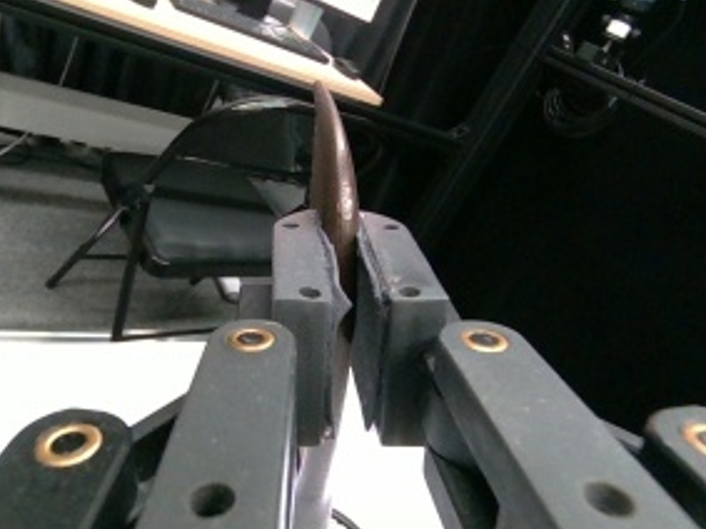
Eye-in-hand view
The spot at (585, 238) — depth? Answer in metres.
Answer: 1.25 m
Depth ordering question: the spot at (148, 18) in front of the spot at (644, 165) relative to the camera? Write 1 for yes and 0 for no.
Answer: 1
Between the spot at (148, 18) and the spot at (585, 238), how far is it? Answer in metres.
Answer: 1.02 m
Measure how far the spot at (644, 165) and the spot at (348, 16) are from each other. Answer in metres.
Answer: 0.83 m
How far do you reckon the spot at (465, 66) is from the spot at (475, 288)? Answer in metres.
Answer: 0.55 m
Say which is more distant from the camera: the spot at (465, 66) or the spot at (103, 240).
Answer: The spot at (103, 240)
